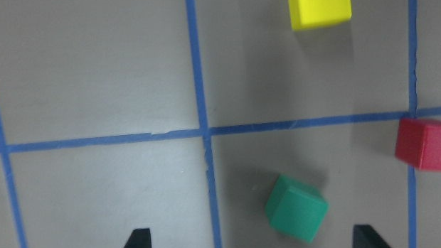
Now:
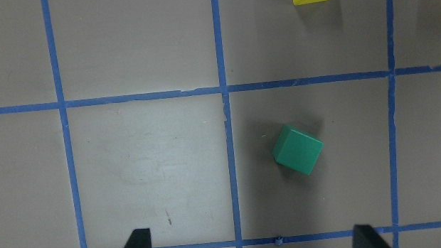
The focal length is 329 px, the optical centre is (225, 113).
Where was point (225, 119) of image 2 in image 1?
[207, 167]
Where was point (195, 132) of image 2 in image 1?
[170, 183]
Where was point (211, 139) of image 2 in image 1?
[189, 192]
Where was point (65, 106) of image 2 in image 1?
[7, 151]
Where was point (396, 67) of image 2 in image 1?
[419, 106]
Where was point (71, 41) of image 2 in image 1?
[14, 71]
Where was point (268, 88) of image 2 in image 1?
[260, 131]
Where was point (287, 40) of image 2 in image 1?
[283, 72]
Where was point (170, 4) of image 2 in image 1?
[137, 27]
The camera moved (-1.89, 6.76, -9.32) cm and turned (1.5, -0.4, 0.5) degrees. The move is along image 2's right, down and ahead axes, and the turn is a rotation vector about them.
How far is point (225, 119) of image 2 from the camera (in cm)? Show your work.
In image 1: (207, 167)
Lens distortion: small
With the camera's turn undone = (207, 167) rotated by (-1.5, 0.4, -0.5) degrees = (210, 176)
Shift in y = 176 - 119 = 57 px
Pixels from centre = 176 - 113 = 63 px
Depth = (focal length * move down - pixels from centre * move ahead) / shift = (329 * 6.76 - 63 * (-9.32)) / 57 = (2224.04 - (-587.16)) / 57 = 2811.2 / 57 = 49.3 cm
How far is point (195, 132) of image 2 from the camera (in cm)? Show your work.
In image 1: (170, 183)
Lens distortion: small
With the camera's turn undone = (170, 183) rotated by (-1.5, 0.4, -0.5) degrees = (173, 192)
Shift in y = 192 - 132 = 60 px
Pixels from centre = 192 - 113 = 79 px
Depth = (focal length * move down - pixels from centre * move ahead) / shift = (329 * 6.76 - 79 * (-9.32)) / 60 = (2224.04 - (-736.28)) / 60 = 2960.32 / 60 = 49.3 cm
